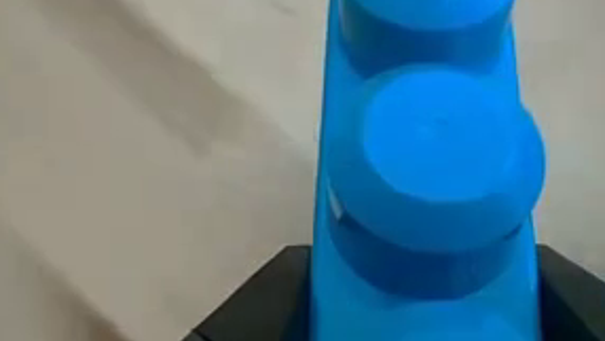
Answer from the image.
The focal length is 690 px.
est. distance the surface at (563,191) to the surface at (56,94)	20 centimeters
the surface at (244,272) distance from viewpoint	26 centimeters
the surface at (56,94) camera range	27 centimeters
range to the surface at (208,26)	27 centimeters
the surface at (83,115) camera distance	27 centimeters
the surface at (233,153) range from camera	26 centimeters
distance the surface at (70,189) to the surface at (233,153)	6 centimeters
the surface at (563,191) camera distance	25 centimeters
